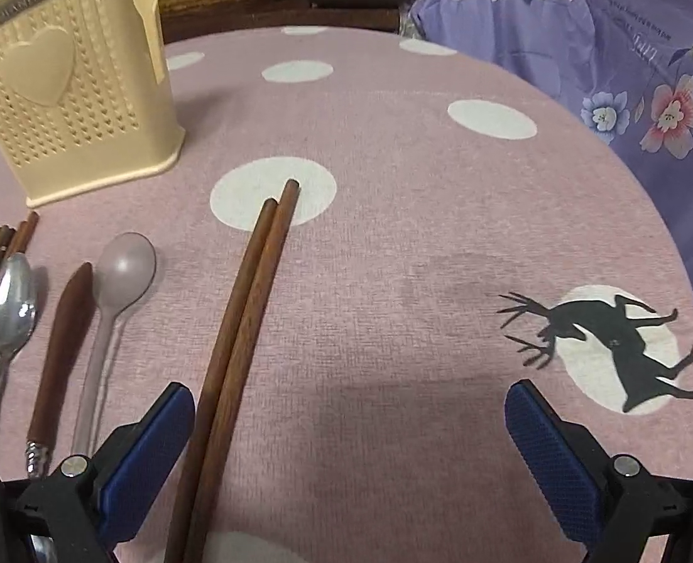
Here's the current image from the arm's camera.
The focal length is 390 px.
Which object, the point at [394, 463] or the point at [418, 291], has more distance to the camera?
The point at [418, 291]
distance camera the point at [114, 401]
About 5.0 inches
What is the distance between the point at [114, 401] and the point at [418, 291], measured point to point?
About 5.2 inches
Which one is deeper in the image, the point at [431, 317] or the point at [529, 527]?
The point at [431, 317]
Quick one: how much further out is the point at [92, 323] than the point at [181, 475]?
About 1.6 inches
Between the point at [529, 527] and the point at [431, 317], how far is it?
About 3.5 inches
Say how far the point at [181, 475] is from the point at [394, 463].
About 2.8 inches
